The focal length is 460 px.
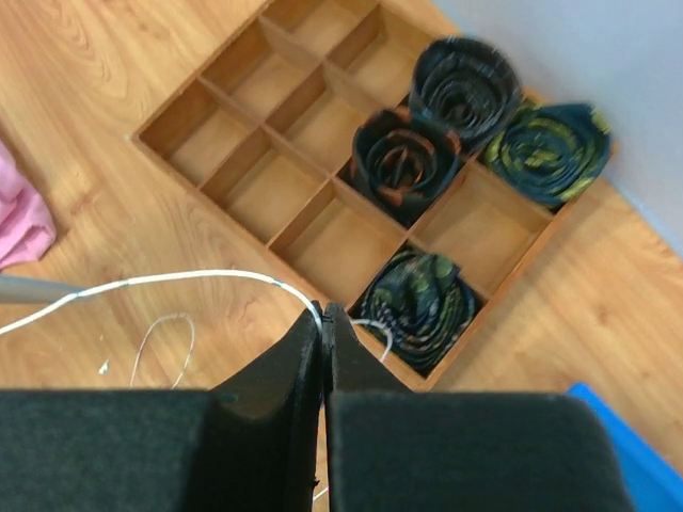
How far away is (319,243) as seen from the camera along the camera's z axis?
0.428 m

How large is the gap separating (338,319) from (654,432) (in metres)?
0.377

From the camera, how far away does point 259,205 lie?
0.443 metres

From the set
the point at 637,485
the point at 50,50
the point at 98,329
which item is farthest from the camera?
the point at 50,50

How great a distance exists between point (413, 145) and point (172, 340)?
27.8 centimetres

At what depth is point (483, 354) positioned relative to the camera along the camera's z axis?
0.396 m

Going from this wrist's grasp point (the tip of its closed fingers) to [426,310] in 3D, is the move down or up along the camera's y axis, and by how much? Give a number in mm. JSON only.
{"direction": "down", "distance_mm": 23}

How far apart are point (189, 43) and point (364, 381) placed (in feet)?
1.700

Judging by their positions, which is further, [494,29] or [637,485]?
[494,29]

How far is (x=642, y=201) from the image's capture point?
40.5 cm

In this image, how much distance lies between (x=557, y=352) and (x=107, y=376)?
1.318ft

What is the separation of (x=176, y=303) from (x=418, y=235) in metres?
0.234

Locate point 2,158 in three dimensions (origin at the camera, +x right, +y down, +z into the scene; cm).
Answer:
(-32.9, -9.5, 44.4)

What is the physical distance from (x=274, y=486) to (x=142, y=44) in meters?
0.562

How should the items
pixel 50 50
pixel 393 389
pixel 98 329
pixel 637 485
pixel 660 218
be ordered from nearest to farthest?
pixel 393 389, pixel 637 485, pixel 660 218, pixel 98 329, pixel 50 50

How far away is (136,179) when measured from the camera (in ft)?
1.527

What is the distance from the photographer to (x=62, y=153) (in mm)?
481

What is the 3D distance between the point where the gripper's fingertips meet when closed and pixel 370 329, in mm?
221

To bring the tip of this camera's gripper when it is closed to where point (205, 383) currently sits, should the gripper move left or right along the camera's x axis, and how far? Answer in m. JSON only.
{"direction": "left", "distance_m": 0.117}

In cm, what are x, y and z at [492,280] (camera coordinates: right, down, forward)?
(13.4, 2.1, 40.6)

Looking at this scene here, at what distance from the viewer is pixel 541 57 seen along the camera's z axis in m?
0.405

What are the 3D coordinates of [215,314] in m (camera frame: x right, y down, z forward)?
(-0.117, 0.054, 0.425)

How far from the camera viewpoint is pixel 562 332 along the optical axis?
0.395 m

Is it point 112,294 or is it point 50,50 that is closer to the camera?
point 112,294

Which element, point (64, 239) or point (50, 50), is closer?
point (64, 239)

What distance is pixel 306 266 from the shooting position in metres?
0.425

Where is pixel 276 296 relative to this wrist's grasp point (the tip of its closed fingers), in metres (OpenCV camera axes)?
(-0.054, 0.018, 0.274)
